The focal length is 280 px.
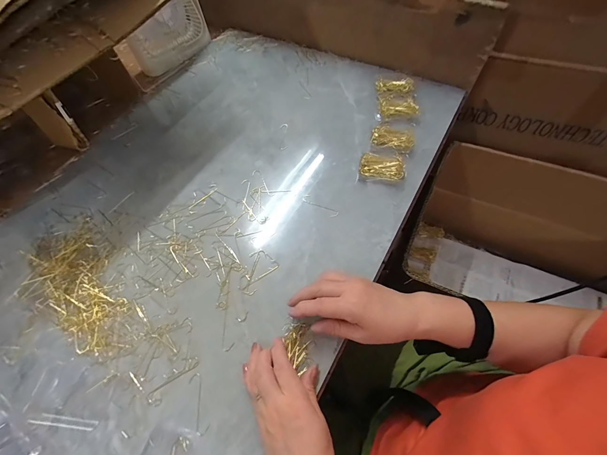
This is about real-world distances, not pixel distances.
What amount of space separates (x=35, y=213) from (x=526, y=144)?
38.95 inches

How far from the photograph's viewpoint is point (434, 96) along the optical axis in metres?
0.550

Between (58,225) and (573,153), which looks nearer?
(58,225)

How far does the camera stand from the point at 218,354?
355 mm

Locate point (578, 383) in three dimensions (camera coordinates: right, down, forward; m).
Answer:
(0.210, 0.120, 0.217)

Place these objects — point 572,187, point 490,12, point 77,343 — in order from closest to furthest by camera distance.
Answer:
point 77,343
point 490,12
point 572,187

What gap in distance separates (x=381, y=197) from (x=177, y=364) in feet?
1.219

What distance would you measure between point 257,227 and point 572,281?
0.829m

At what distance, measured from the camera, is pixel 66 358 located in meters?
0.366

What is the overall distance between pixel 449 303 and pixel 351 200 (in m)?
0.200

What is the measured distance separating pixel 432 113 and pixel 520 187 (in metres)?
0.276

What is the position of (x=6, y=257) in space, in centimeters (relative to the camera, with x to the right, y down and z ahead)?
(-47.0, 4.7, 45.0)

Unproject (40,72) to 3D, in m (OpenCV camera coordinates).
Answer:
(-0.328, -0.193, 0.354)

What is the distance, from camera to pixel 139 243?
44.3cm

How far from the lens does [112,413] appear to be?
1.095 feet

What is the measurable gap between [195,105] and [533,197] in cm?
75.8

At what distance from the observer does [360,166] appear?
1.562ft

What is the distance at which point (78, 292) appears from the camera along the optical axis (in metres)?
0.400

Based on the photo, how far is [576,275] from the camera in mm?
718

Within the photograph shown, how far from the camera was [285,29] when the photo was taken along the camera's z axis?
26.99 inches

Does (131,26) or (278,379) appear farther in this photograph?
(131,26)

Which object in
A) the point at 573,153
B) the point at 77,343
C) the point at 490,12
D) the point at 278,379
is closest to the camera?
the point at 278,379
